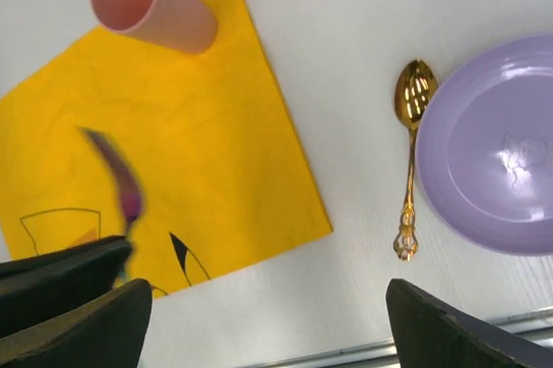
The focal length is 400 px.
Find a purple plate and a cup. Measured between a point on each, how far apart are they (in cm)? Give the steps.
Purple plate: pixel (508, 156), depth ≈ 38.2 cm
Cup: pixel (163, 13), depth ≈ 39.2 cm
Gap across the image ≈ 36.6 cm
Depth gap = 39.2 - 38.2 = 1.0 cm
Total distance = √(gap across the image² + depth gap²) = √(36.6² + 1.0²) = 36.6 cm
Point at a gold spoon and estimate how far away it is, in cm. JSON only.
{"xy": [416, 86], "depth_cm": 38.8}
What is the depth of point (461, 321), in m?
0.099
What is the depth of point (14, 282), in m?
0.210
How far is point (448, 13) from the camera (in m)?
0.391
